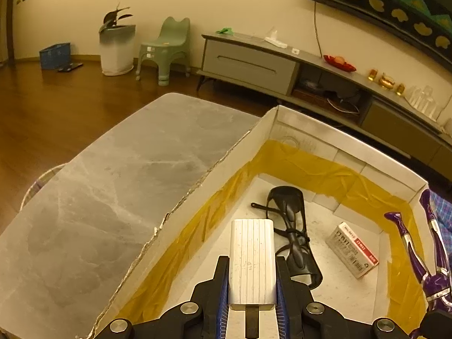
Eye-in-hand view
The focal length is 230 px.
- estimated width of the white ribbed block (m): 0.020
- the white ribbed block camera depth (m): 0.105
